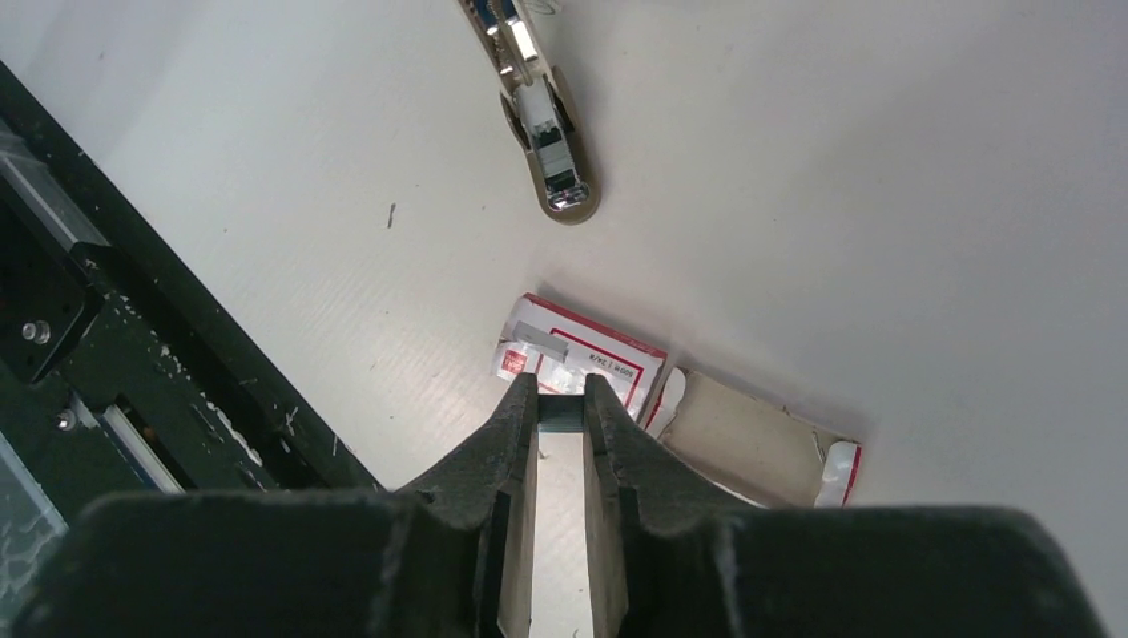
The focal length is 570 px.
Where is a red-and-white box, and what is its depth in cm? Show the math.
Location: (562, 346)
Endpoints: (503, 330), (650, 391)
Span in pixels = √((650 - 503)² + (391 - 330)²) = 159 px
Real span ≈ 6.7 cm
Distance from the camera = focal length · real span / span in pixels = 570 · 6.7 / 159 = 24.0 cm
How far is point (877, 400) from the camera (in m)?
0.223
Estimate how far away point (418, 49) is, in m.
0.282
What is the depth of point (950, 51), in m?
0.221
